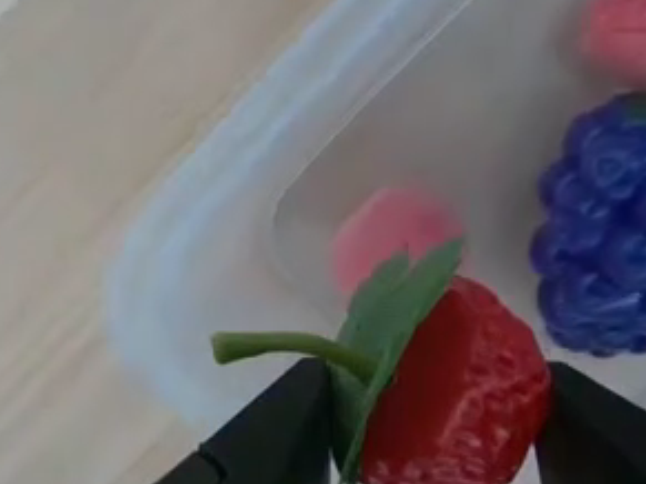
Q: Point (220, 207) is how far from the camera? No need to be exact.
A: 0.18m
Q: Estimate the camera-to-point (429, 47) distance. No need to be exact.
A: 0.17m
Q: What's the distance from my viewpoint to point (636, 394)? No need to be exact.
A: 0.20m
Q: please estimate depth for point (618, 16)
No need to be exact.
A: 0.15m
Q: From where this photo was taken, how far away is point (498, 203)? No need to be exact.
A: 0.18m
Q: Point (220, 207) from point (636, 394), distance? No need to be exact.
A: 0.13m
